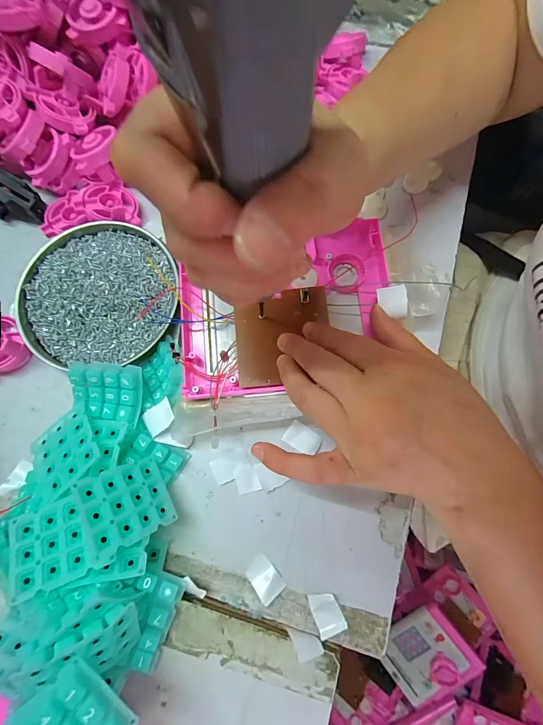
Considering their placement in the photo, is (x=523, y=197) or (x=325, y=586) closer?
(x=325, y=586)

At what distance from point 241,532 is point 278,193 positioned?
243 millimetres

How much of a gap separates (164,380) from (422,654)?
757mm

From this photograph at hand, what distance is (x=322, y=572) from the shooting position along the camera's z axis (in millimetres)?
245

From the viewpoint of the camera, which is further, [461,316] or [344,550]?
[461,316]

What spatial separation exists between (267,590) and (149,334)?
8.83 inches

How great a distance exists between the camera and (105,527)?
20.4 cm

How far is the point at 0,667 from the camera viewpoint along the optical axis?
0.640 feet

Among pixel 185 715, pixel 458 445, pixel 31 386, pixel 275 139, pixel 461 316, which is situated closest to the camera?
pixel 275 139

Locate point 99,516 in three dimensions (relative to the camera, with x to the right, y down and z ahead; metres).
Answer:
(-0.110, 0.098, 0.205)

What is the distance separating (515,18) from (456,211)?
13.3 centimetres

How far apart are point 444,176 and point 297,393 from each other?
0.28 meters

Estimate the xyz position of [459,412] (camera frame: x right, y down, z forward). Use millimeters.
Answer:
(101, 27, 175)

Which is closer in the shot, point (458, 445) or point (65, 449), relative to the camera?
point (458, 445)

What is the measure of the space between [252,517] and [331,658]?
0.343 ft

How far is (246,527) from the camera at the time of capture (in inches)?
10.00

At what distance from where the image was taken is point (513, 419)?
0.924 feet

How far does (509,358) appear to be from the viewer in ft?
0.98

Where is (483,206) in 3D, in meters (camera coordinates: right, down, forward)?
(0.546, -0.403, 0.843)

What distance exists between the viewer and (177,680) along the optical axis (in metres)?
0.22

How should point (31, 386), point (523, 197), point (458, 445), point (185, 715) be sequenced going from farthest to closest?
point (523, 197)
point (31, 386)
point (185, 715)
point (458, 445)

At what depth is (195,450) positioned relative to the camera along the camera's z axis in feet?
0.88

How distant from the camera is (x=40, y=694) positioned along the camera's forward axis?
16.9cm
